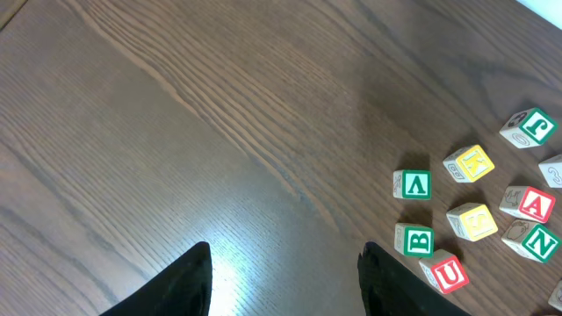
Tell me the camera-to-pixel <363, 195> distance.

approximately 13.1 inches

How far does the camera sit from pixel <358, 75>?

approximately 13.6 inches

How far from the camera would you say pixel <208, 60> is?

approximately 14.2 inches

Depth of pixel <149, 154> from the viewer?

approximately 14.0 inches

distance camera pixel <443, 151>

approximately 13.0 inches

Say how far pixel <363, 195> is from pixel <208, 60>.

approximately 10.0 inches

